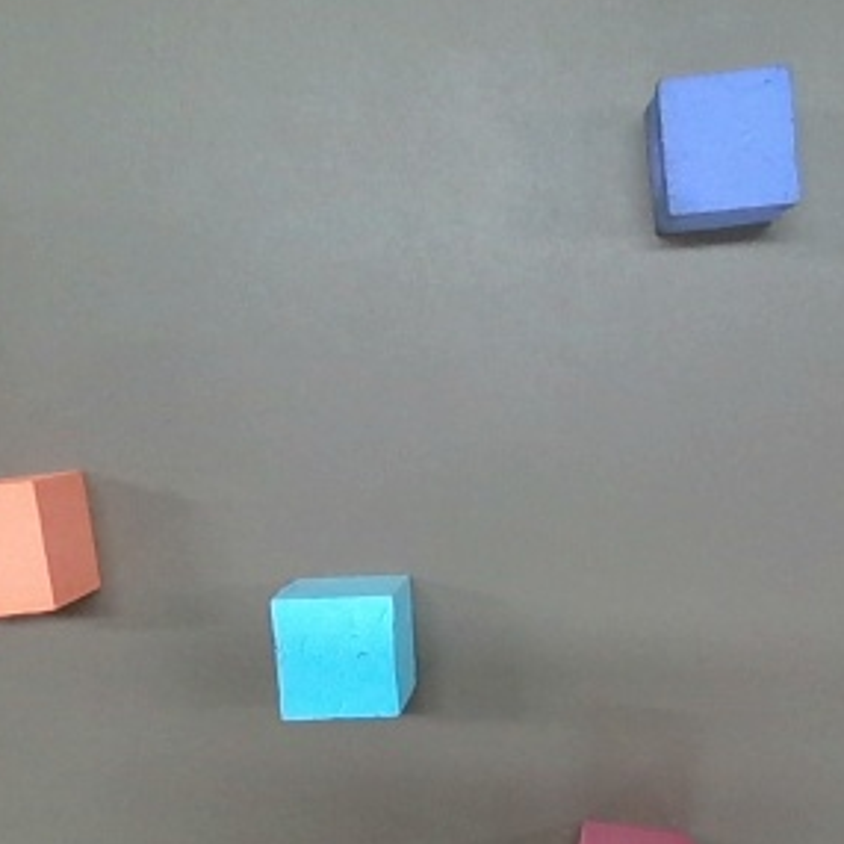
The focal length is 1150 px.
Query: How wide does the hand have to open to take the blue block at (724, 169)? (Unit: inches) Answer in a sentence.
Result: The blue block at (724, 169) measures 2.5in across.
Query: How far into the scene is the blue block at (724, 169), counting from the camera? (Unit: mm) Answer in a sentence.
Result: Measured from the camera, the blue block at (724, 169) is 505mm away.
